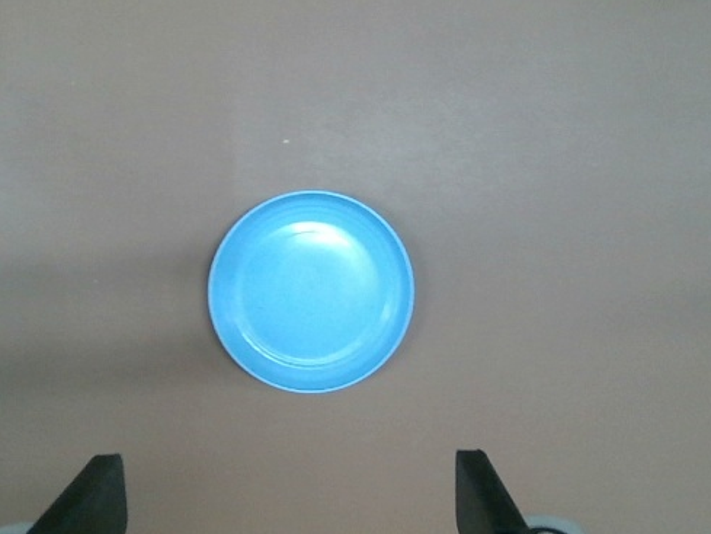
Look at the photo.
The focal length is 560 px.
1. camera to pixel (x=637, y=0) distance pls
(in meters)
Estimated at 0.564m.
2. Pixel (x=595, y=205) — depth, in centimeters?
58.3cm.
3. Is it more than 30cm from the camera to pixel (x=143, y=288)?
yes
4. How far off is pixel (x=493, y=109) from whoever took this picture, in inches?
About 22.1in.
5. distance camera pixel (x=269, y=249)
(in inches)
The depth is 21.3in.
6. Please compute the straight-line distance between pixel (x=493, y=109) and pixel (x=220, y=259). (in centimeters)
Around 30.5cm.
